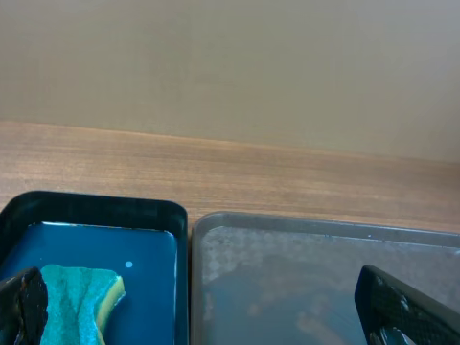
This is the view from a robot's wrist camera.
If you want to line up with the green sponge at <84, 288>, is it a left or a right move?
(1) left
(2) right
(1) left
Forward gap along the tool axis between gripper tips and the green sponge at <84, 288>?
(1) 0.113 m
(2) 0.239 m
(1) 0.113 m
